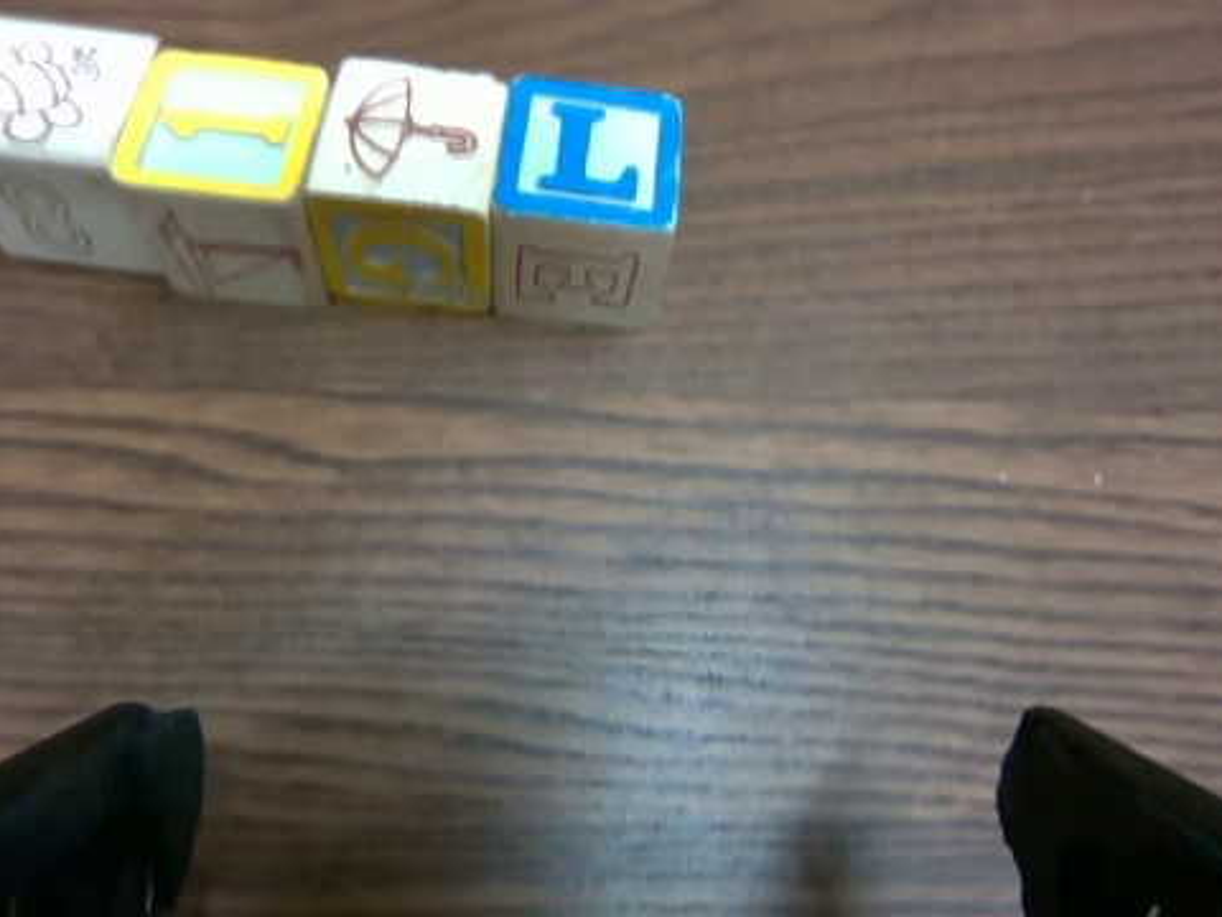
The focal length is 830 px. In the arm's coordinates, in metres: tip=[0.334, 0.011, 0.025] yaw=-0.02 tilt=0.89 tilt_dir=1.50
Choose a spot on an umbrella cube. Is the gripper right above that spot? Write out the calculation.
Umbrella cube: at (403, 161)
Where the gripper would land: (545, 776)
Offset right in the image: about -0.027 m
Offset up in the image: about 0.090 m
Image right, in the arm's axes = (cos(yaw), sin(yaw)) = (cos(-0.02), sin(-0.02)) = (1.000, -0.020)
Image up, in the arm's axes = (-sin(yaw), cos(yaw)) = (0.020, 1.000)
Move = offset right * image right + offset up * image up = -0.027 * (1.000, -0.020) + 0.090 * (0.020, 1.000) = (-0.025, 0.091) m
Goal = tip + move = (0.334, 0.011) + (-0.025, 0.091) = (0.309, 0.102) m
Distance to move = sqrt((-0.025)^2 + 0.091^2) = 0.094 m
Lined up (within 0.02 m)? 0.094 >= 0.02, so no
